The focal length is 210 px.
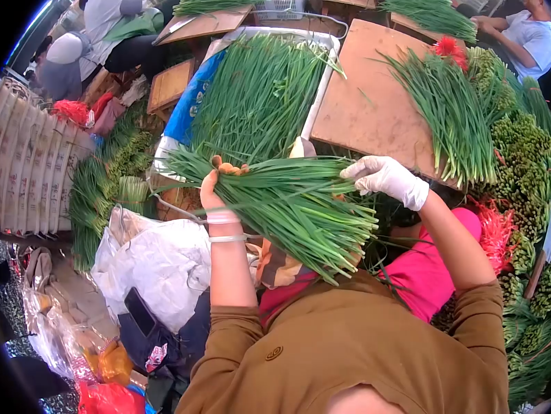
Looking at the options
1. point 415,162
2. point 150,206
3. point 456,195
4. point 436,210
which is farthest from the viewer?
point 150,206

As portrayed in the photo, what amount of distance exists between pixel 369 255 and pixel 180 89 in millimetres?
941

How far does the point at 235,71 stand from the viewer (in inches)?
25.38

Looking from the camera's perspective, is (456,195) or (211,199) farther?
(456,195)

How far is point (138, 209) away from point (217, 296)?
701mm

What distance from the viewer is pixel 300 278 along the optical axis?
0.404 metres

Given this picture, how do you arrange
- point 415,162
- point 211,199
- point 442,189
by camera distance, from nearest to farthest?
point 211,199, point 415,162, point 442,189

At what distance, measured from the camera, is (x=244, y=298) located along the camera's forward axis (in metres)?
0.348

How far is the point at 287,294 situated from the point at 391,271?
0.890 feet

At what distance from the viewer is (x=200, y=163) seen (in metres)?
0.382

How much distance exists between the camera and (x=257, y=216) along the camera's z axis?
363 millimetres

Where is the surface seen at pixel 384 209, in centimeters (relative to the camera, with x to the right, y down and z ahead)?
(38.3, 1.0, 67.7)

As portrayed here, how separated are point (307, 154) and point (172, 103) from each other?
0.664 meters

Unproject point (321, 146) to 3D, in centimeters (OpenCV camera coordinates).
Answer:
(17.2, -23.0, 77.2)

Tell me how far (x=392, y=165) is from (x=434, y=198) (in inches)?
3.33

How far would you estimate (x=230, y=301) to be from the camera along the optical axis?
0.343 m

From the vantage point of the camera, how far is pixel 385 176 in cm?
29.5

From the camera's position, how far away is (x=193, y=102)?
63.8 cm

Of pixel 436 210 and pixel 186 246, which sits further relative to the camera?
pixel 186 246

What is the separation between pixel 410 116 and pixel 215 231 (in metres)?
0.560

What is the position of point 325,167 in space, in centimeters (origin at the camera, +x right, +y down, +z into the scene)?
(9.2, -7.4, 38.4)

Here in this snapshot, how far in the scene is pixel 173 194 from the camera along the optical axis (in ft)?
3.100

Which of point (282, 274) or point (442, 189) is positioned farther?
point (442, 189)
